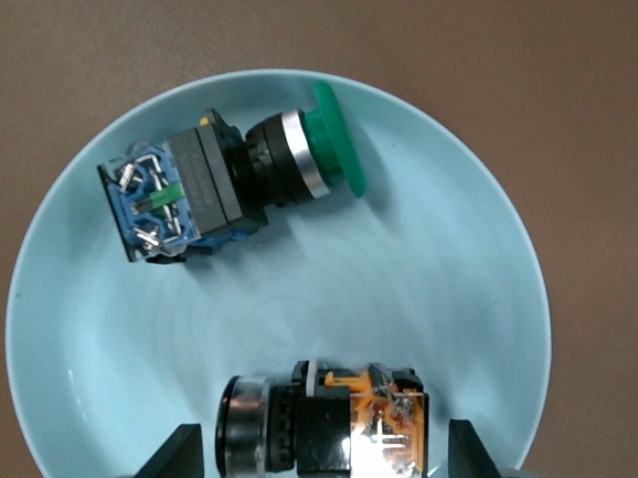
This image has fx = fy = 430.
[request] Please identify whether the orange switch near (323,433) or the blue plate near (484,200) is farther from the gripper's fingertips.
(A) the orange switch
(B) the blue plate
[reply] (B)
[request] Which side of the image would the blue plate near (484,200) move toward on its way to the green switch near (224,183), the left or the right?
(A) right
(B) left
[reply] (B)
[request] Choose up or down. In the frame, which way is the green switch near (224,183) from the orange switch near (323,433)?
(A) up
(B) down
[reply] (A)
